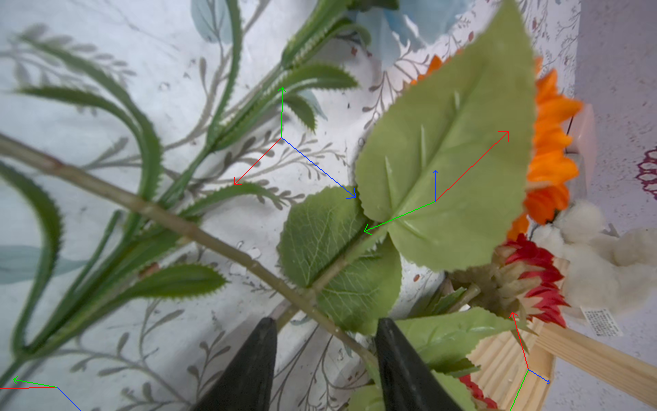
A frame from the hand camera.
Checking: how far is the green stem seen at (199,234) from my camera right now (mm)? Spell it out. Ninety-two millimetres
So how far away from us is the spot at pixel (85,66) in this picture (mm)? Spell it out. Sixty-seven millimetres
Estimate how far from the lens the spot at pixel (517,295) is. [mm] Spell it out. One hundred fifty-four millimetres
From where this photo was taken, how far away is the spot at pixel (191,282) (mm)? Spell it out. Ninety-one millimetres
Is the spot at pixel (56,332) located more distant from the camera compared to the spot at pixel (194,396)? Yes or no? No
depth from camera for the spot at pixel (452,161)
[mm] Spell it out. Ninety-seven millimetres
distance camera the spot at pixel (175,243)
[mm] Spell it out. Eighty-seven millimetres
